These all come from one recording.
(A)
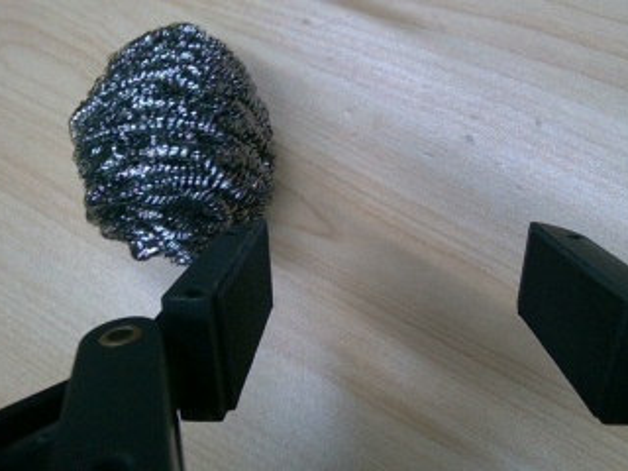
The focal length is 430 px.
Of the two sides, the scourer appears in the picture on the left.
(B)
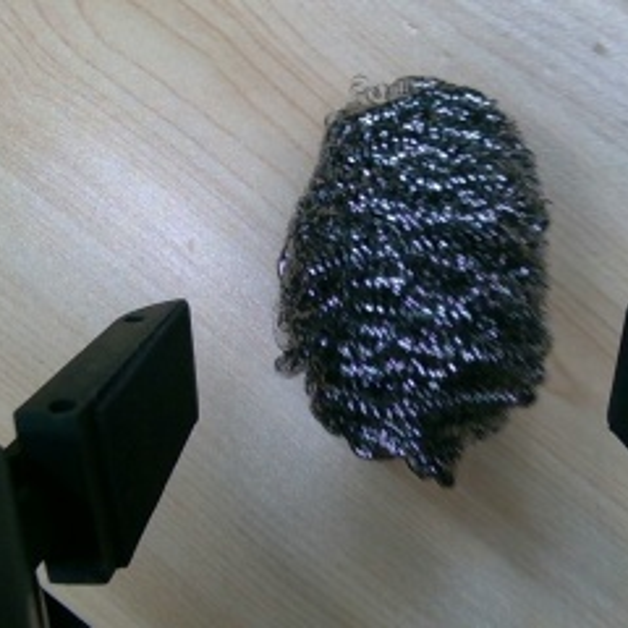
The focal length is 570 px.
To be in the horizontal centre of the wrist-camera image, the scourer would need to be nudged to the left.
